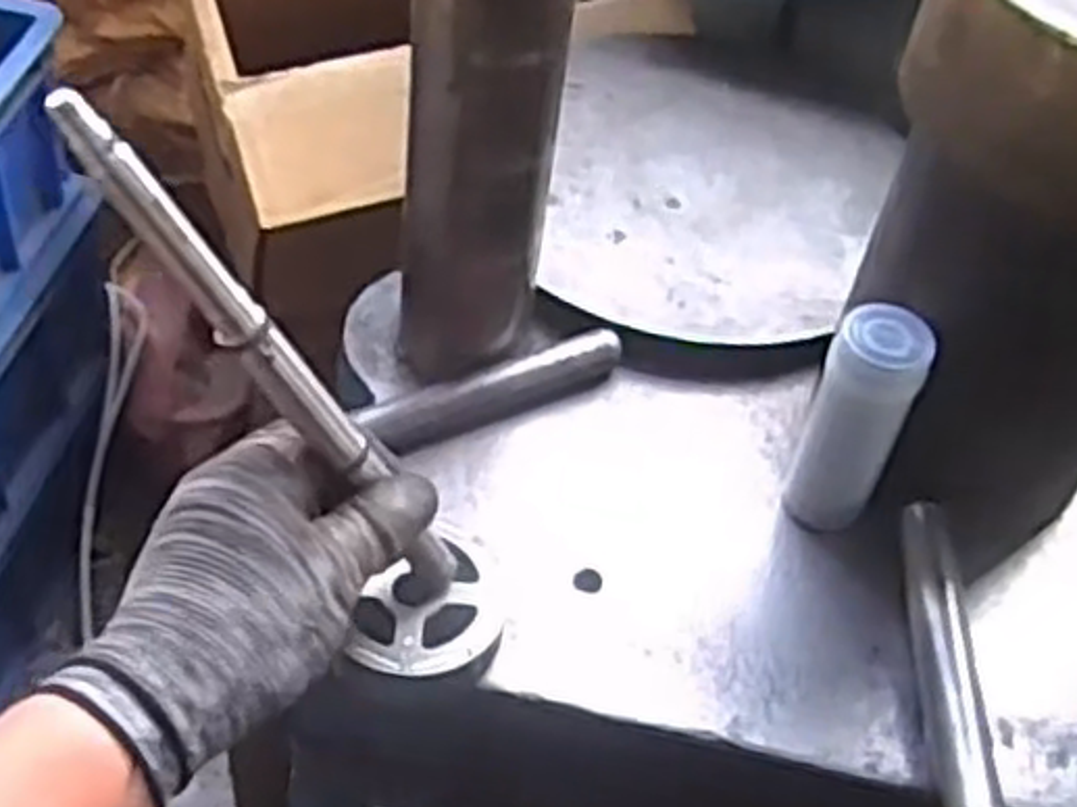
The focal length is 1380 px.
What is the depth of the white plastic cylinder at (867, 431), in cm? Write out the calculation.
Edge pixels: (903, 306), (803, 526)
True span ≈ 10.5 cm
Apparent span = sqrt((903 - 803)^2 + (526 - 306)^2) = 242 px
Distance = focal length * true span / apparent span = 1380 * 10.5 / 242 = 59.9 cm
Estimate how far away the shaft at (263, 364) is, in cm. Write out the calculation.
Edge pixels: (68, 87), (444, 589)
True span ≈ 21.6 cm
Apparent span = sqrt((444 - 68)^2 + (589 - 87)^2) = 627 px
Distance = focal length * true span / apparent span = 1380 * 21.6 / 627 = 47.5 cm
